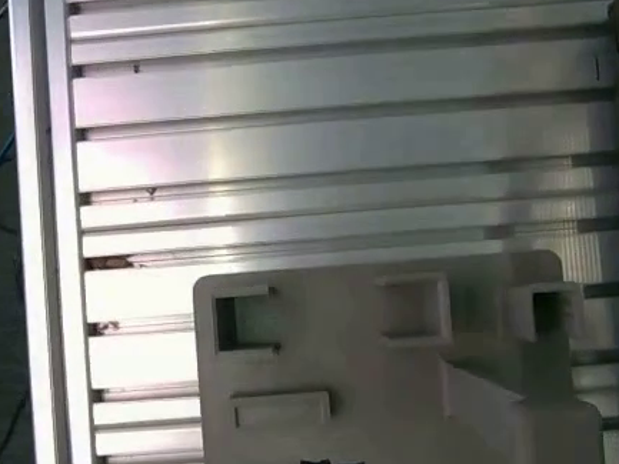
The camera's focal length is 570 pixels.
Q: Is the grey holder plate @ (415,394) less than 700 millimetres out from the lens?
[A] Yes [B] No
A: [A] Yes
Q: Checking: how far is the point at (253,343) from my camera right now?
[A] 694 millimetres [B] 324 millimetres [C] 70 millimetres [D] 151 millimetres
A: [B] 324 millimetres
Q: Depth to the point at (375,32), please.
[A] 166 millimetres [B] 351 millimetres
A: [B] 351 millimetres
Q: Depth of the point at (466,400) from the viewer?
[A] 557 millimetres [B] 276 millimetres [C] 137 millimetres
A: [B] 276 millimetres
